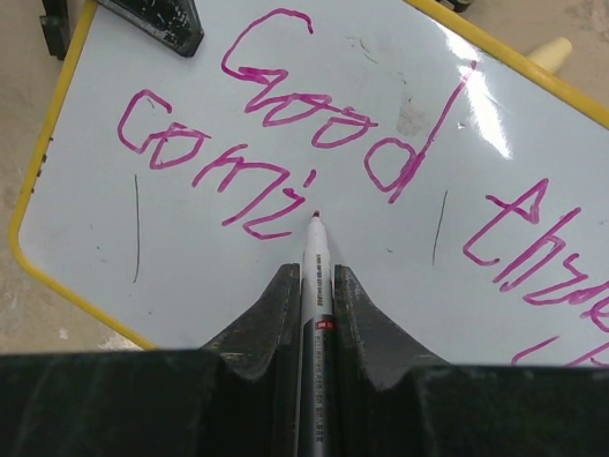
(1) Give me the depth of the silver marker seen at <316, 284>. I need it in metres. Tell me briefly.
Solution: I'd estimate 0.129m.
(2) Estimate the camera's range to point <341, 241>. I need it in metres. Tell me briefly.
Solution: It's 0.202m away.
(3) What's the range from the camera to the board seen at <193, 271>? I need it in metres. Tell me briefly.
Solution: The depth is 0.220m.
